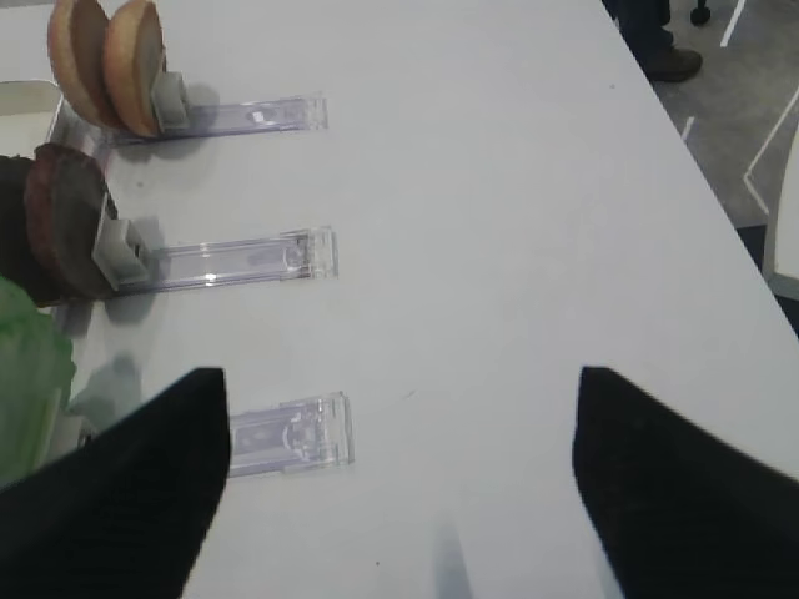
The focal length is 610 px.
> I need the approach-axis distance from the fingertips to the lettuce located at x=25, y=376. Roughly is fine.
106 mm
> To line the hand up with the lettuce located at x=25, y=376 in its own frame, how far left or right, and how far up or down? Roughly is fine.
146 mm to the left / 55 mm down
